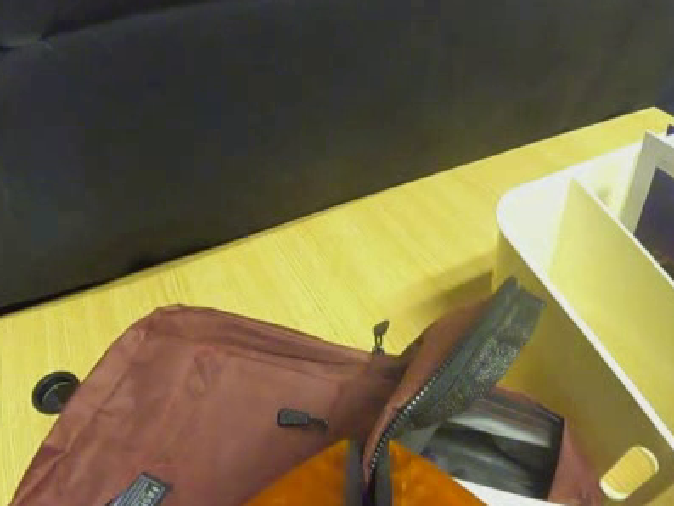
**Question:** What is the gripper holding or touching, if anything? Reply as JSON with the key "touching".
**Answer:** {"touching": "the zippered edge of the dark red bag"}

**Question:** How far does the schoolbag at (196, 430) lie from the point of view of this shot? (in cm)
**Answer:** Depth: 37.9 cm.

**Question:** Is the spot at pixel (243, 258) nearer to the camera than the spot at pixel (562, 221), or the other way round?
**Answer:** The spot at pixel (562, 221) is in front.

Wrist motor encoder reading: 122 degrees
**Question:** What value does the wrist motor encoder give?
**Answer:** 122 degrees

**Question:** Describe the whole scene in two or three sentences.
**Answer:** A dark red fabric bag with a zipper lies partly open on a light wooden surface, beside a white container with a divider. A dark panel stands behind them. Orange gripper fingers reach in from the bottom of the view.

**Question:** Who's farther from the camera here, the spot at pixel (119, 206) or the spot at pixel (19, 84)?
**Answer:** The spot at pixel (119, 206) sits farther back.

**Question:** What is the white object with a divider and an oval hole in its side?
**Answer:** A storage box

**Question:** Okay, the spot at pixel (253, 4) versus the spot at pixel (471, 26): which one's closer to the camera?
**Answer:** The spot at pixel (253, 4), it seems.

